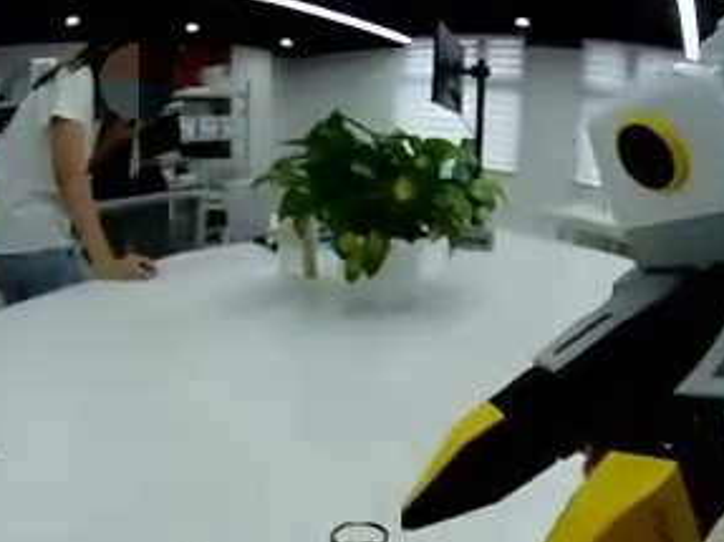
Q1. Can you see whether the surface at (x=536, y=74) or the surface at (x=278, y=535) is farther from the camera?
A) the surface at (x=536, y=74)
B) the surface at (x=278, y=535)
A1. A)

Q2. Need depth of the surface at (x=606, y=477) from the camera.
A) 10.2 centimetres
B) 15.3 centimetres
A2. A)

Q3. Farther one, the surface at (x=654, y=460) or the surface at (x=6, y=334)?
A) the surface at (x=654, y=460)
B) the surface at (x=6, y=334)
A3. B)

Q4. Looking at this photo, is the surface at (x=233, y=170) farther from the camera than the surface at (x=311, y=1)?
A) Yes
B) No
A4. A)

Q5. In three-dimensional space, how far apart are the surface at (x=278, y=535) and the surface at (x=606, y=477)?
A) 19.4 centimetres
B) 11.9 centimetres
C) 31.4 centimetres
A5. C)

